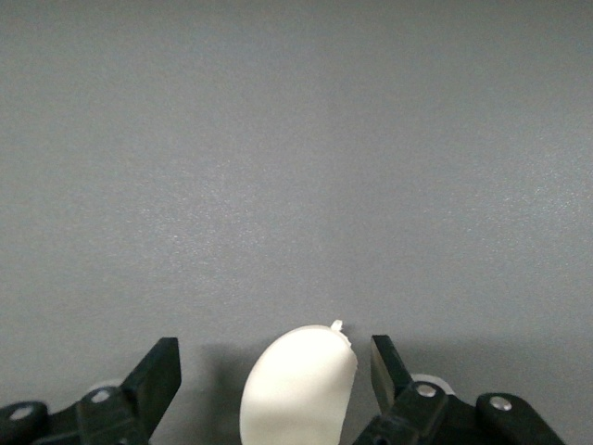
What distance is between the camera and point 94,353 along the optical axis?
179 mm

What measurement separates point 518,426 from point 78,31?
280 mm

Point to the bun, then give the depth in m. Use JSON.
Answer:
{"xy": [298, 387], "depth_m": 0.147}

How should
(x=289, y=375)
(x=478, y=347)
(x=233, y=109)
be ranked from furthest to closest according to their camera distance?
1. (x=233, y=109)
2. (x=478, y=347)
3. (x=289, y=375)

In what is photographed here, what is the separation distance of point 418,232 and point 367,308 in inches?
1.92

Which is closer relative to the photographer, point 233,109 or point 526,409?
point 526,409

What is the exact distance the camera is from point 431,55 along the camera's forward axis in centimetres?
21.2

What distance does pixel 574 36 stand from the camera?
214 millimetres

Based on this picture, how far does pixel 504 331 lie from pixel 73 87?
0.27m

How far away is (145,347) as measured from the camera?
179 millimetres

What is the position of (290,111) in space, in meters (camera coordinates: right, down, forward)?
(-0.005, -0.065, 0.204)

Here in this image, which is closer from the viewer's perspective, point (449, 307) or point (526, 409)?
point (526, 409)

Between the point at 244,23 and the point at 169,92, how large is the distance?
0.06 meters

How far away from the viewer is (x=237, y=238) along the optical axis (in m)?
0.19

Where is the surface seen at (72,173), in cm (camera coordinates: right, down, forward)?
(-12.5, -2.9, 19.6)

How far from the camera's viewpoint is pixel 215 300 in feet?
0.60

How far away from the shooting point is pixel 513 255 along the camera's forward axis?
0.620ft

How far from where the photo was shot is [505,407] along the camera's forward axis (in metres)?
0.10
